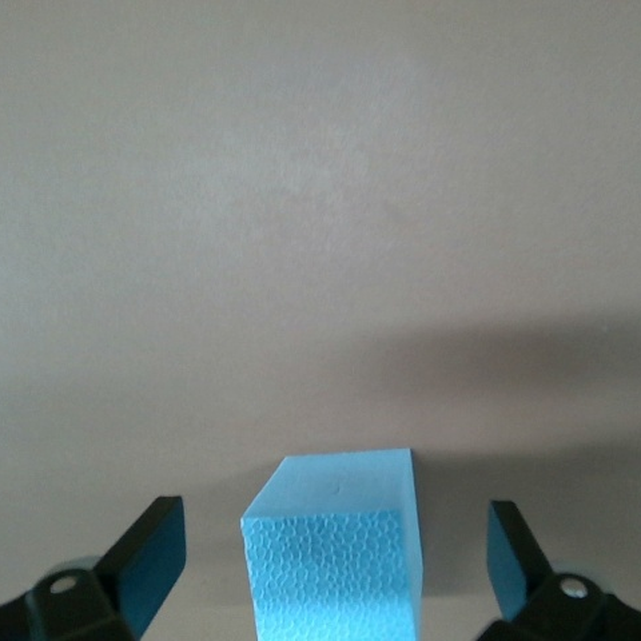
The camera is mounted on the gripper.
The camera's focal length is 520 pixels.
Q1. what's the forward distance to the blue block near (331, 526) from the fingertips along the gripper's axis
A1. About 12 millimetres, forward only.

